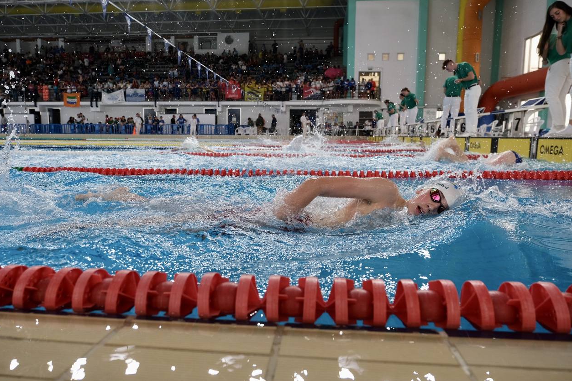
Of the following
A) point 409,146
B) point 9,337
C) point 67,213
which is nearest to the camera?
point 9,337

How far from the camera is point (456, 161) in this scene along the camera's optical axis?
6.62 metres

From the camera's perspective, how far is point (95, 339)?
3.81 feet

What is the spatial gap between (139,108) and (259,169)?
66.7ft

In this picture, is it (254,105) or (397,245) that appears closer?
(397,245)

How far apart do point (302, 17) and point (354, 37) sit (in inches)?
233

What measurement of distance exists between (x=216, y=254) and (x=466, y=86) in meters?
6.57

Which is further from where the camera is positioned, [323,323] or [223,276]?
[223,276]

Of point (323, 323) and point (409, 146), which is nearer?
point (323, 323)

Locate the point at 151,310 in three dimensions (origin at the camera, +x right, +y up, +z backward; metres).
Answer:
(-0.47, -0.42, -1.39)

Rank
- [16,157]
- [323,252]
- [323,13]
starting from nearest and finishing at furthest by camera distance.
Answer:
[323,252] < [16,157] < [323,13]

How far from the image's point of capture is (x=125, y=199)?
3689 millimetres

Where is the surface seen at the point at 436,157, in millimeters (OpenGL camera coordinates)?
(2588, 565, -6840)

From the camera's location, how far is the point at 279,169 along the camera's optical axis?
6.53 meters

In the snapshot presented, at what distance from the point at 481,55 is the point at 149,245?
21.3 m

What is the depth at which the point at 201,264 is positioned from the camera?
221cm

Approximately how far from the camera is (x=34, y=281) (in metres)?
1.46

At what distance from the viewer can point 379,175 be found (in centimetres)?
533

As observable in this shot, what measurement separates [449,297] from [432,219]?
5.58 feet

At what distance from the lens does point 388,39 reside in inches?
805

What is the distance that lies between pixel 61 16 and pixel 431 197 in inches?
1160

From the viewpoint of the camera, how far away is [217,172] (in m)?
5.63

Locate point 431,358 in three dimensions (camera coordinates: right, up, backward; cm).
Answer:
(40, -46, -109)
